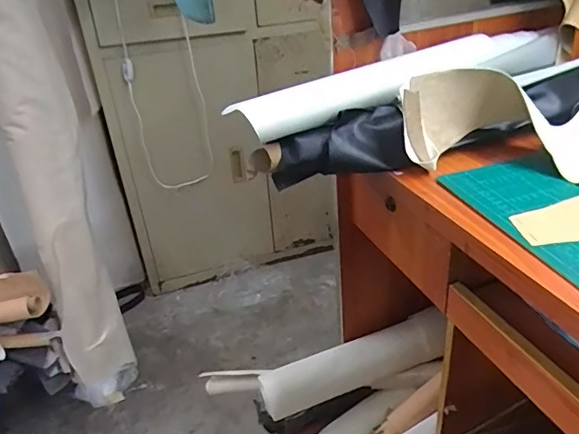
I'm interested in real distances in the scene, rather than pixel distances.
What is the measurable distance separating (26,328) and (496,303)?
3.464 ft

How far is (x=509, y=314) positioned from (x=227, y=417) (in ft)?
2.72

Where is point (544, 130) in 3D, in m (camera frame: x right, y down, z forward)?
(0.331, -0.112, 0.619)

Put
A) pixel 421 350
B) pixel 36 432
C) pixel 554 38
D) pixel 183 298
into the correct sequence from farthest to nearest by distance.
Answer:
1. pixel 183 298
2. pixel 36 432
3. pixel 421 350
4. pixel 554 38

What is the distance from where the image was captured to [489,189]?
1.866 feet

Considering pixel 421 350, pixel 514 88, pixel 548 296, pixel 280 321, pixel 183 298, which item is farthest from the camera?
pixel 183 298

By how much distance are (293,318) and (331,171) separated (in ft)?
2.75

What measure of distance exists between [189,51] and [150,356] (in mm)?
844

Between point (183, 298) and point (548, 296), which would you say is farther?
point (183, 298)

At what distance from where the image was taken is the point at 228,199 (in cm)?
156.0

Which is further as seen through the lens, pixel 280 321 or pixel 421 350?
pixel 280 321

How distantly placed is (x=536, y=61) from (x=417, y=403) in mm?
617

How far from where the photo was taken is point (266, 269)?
5.245 feet

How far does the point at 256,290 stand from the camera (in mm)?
1505

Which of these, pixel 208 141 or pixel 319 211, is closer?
pixel 208 141

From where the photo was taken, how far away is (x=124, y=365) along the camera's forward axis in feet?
4.20

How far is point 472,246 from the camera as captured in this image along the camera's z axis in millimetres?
505

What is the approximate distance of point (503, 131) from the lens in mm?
672

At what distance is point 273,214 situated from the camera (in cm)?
164.5

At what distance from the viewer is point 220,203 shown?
156.3 centimetres

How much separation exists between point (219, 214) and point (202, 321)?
1.182 feet

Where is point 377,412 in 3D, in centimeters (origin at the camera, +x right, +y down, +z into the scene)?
(16.8, 37.1, 90.3)

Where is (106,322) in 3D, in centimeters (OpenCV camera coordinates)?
(-46.6, 27.0, 121.7)
